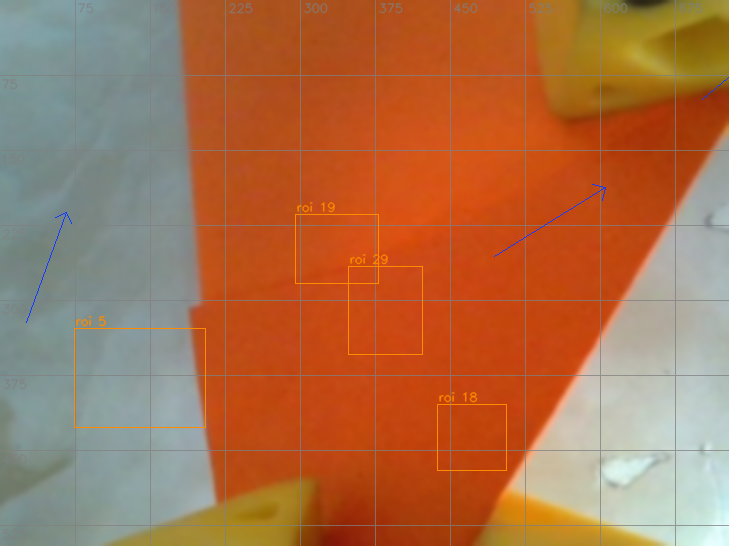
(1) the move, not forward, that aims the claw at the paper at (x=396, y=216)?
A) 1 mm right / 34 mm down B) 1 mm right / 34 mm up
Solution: B
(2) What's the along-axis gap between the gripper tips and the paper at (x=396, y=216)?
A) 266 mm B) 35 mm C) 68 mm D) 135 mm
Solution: B
